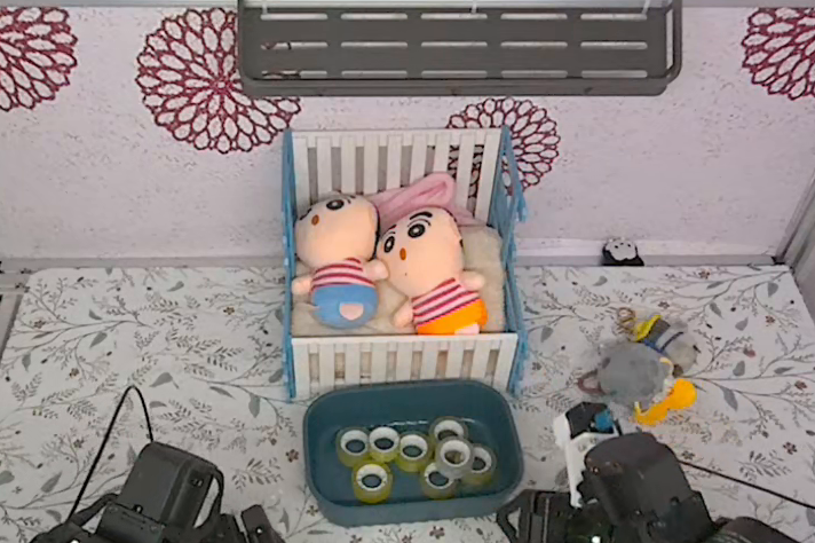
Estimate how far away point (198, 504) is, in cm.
66.6
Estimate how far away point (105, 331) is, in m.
1.163
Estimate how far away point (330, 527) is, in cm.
97.4
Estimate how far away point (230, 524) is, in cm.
73.8
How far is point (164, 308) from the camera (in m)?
1.194
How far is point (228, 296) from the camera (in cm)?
121.2
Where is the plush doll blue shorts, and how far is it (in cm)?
(338, 243), 108.2 cm
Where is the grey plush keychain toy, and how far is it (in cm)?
(627, 370), 103.6 cm
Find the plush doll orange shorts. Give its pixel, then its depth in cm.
(422, 259), 104.1 cm
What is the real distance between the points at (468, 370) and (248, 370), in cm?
28.8
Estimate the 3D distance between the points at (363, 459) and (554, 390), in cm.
27.0
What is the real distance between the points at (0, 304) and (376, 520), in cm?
64.8
